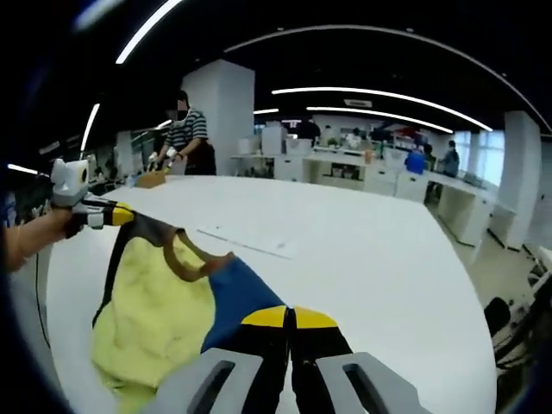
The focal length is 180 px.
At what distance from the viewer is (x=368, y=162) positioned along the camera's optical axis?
199.9 centimetres

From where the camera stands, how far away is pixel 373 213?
0.541m

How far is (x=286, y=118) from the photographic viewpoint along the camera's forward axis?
15.426 feet

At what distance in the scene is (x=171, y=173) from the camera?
130.1cm

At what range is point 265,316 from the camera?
0.089 m

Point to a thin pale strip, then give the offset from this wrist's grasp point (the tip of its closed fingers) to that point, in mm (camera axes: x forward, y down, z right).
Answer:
(247,241), offset (286, -11, -97)

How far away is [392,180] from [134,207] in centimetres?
229.0

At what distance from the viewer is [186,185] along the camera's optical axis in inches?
37.05

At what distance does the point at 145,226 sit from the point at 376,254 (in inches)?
17.45

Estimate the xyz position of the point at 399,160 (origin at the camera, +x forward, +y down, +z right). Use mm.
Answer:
(1761, -713, 1347)

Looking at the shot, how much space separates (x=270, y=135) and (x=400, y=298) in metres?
2.393

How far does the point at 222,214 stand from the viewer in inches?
21.52

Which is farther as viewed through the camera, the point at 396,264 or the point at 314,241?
the point at 314,241

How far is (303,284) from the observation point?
0.297 m

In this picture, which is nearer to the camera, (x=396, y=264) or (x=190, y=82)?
(x=396, y=264)

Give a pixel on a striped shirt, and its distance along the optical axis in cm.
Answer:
(183,138), 133.8 cm

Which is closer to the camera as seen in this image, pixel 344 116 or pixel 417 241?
pixel 417 241

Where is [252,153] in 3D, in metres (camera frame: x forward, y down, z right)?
(2.485, -0.974, -0.466)

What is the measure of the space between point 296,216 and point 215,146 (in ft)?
7.972
